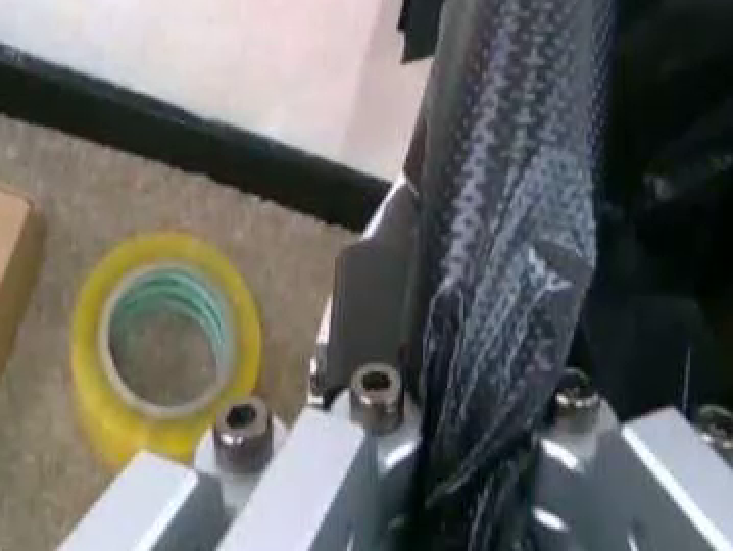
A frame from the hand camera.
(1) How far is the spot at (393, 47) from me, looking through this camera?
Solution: 47.6 centimetres
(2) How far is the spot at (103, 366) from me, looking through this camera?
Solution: 43.0 centimetres
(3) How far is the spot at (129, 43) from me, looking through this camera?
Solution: 47.7 centimetres
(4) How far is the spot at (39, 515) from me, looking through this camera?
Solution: 41.8 centimetres
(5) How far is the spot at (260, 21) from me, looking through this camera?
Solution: 46.0 centimetres
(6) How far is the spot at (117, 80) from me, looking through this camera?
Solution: 50.0 centimetres
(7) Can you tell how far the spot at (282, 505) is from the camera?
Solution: 7.5 centimetres
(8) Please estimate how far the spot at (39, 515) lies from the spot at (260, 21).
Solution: 28.0 centimetres
